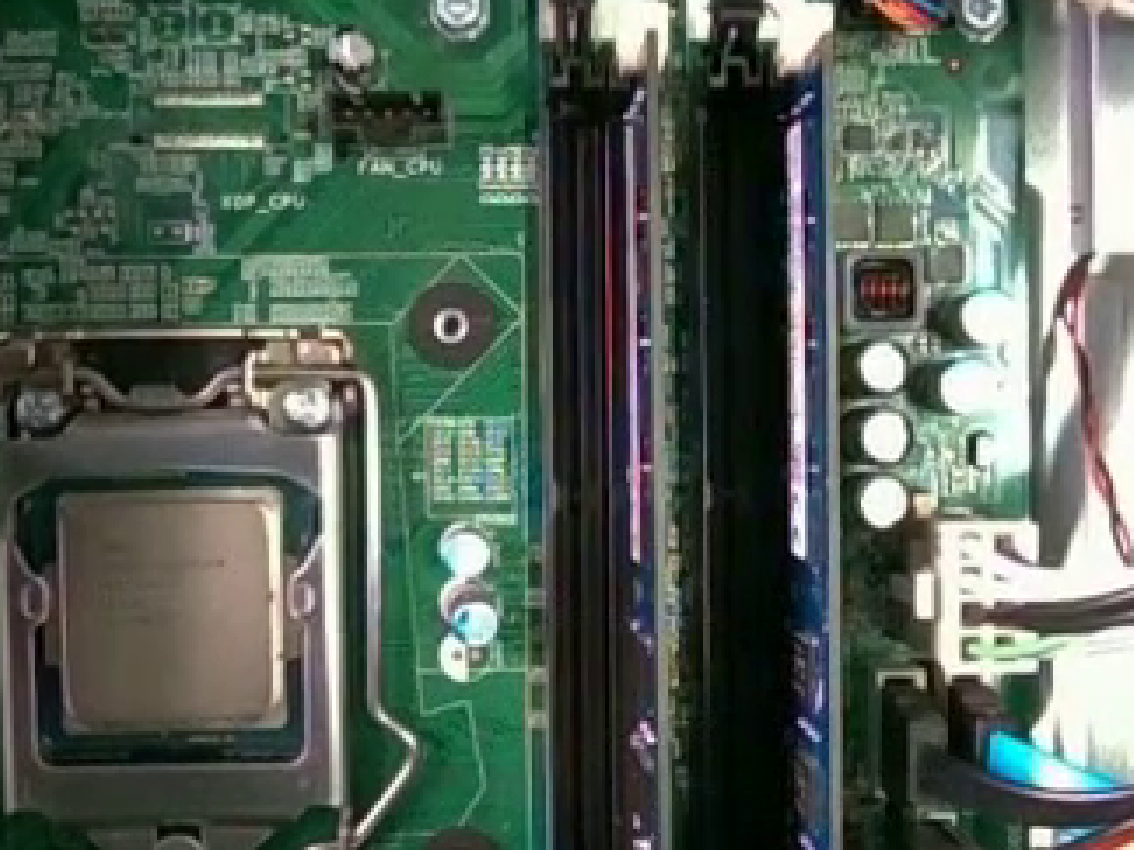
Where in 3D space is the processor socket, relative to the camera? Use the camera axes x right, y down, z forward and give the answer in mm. [-53, 26, 185]
